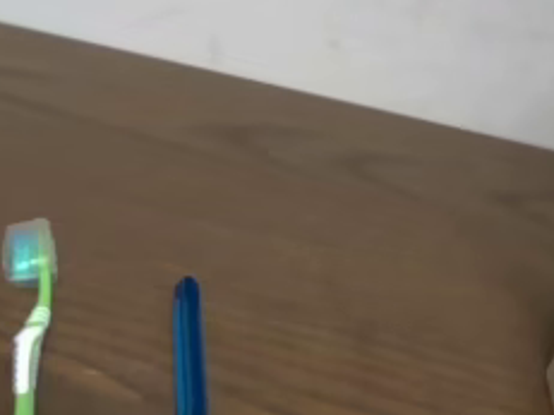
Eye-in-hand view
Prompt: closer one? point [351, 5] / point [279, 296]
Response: Point [279, 296].

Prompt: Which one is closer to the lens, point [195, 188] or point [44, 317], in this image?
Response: Point [44, 317].

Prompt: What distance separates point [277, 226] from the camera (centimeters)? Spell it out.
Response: Forty-five centimetres.

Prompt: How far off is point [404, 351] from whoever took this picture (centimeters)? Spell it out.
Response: Thirty-eight centimetres.

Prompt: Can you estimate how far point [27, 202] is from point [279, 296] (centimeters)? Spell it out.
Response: Fifteen centimetres.

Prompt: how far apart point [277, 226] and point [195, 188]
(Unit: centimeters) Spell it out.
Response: Six centimetres.

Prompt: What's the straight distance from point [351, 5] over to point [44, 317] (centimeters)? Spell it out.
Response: Thirty-five centimetres.

